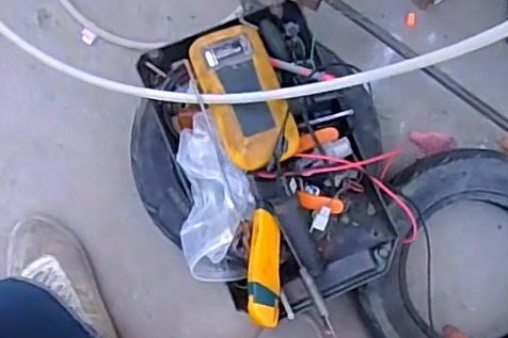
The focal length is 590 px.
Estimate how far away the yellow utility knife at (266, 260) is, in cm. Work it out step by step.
Edges: (263, 208), (263, 327)
True size across the line of sight ≈ 13.8 cm
Size in pixels = 327 - 208 = 119 px
Distance from the camera = focal length · true size / size in pixels = 590 · 13.8 / 119 = 68.4 cm
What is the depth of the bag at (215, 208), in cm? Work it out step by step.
Edges: (207, 117), (216, 283)
True size across the line of sight ≈ 19.0 cm
Size in pixels = √((216 - 207)² + (283 - 117)²) = 166 px
Distance from the camera = focal length · true size / size in pixels = 590 · 19.0 / 166 = 67.5 cm
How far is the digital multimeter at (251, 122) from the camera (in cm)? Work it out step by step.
Edges: (216, 30), (269, 163)
True size across the line of sight ≈ 16.3 cm
Size in pixels = √((269 - 216)² + (163 - 30)²) = 143 px
Distance from the camera = focal length · true size / size in pixels = 590 · 16.3 / 143 = 67.3 cm
